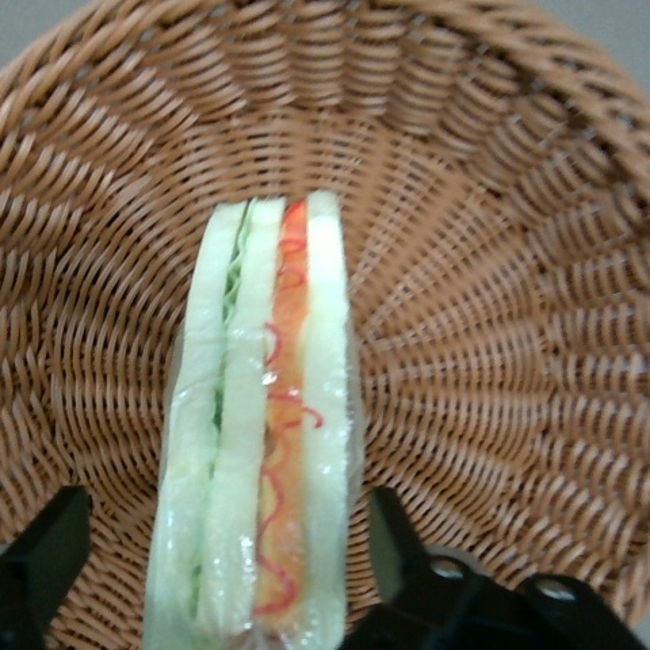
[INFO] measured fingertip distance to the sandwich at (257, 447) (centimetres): 3.6
